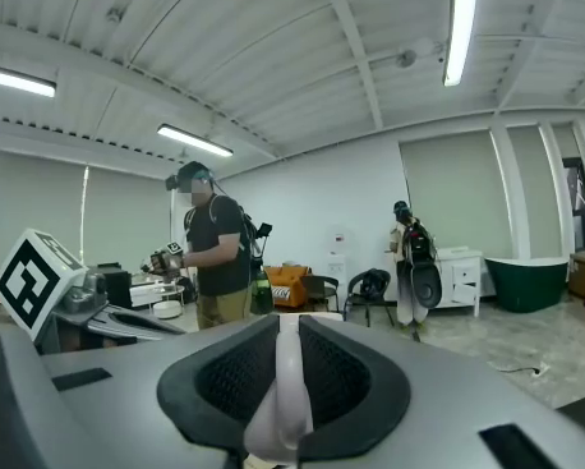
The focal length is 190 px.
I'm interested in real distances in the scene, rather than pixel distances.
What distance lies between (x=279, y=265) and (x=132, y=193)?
3.10 m

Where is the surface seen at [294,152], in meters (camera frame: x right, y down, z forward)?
(0.031, -1.461, 3.259)

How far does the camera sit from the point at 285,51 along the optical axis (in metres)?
1.38

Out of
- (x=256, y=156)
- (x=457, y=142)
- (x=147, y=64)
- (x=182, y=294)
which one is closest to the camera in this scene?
(x=147, y=64)

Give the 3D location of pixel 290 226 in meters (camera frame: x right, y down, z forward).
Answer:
(-0.036, -0.136, 3.468)

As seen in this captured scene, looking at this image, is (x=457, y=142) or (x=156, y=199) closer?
(x=457, y=142)

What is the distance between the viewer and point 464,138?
2.16m

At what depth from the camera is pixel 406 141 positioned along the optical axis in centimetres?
253.8

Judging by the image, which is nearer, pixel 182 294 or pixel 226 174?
pixel 182 294

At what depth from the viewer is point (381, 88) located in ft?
6.20

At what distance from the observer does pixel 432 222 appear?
247.4 cm

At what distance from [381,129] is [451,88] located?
116.4cm

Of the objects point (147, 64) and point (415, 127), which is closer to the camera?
point (147, 64)

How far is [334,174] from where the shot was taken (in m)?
3.08

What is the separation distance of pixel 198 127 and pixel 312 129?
5.763 ft

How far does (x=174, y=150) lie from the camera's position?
3.05 metres

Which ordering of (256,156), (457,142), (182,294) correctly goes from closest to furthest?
(457,142), (182,294), (256,156)

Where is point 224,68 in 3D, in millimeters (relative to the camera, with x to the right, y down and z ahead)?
(-706, -1671, 1500)

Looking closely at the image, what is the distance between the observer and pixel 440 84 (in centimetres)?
166.0

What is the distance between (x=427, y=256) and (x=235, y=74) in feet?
9.14

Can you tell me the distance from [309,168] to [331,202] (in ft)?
2.50

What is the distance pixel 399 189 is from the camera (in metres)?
2.62

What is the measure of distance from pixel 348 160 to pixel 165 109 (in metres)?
2.71
